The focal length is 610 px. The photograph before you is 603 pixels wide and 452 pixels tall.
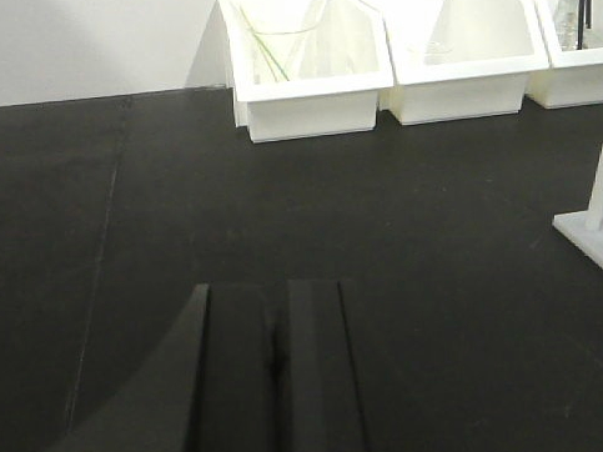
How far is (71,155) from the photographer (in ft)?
2.014

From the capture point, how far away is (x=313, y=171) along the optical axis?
561 millimetres

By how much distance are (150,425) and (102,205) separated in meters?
0.474

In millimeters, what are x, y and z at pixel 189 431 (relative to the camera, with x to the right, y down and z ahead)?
(-14, 25, 76)

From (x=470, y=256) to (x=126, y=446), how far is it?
39.2 centimetres

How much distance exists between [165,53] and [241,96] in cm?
24.8

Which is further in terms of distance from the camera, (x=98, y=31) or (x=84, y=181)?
(x=98, y=31)

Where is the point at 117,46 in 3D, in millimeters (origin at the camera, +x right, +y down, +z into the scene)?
(-230, -225, 748)

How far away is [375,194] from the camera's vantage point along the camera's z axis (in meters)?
0.521

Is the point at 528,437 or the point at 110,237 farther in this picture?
the point at 110,237

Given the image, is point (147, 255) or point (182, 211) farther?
point (182, 211)

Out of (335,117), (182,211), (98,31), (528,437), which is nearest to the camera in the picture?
(528,437)

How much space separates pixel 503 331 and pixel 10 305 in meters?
0.314

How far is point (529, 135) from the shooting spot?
609mm

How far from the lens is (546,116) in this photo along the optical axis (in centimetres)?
64.8

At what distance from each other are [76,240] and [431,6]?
0.548 meters

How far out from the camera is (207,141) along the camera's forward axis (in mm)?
632

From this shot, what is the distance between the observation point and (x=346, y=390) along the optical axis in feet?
0.287

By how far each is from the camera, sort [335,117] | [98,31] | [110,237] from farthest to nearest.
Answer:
[98,31], [335,117], [110,237]

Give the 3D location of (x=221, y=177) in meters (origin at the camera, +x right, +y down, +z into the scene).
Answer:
(-0.073, -0.044, 0.559)

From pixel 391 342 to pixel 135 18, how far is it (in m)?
0.553

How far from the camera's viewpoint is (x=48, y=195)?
54.2 centimetres

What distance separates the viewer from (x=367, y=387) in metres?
0.088
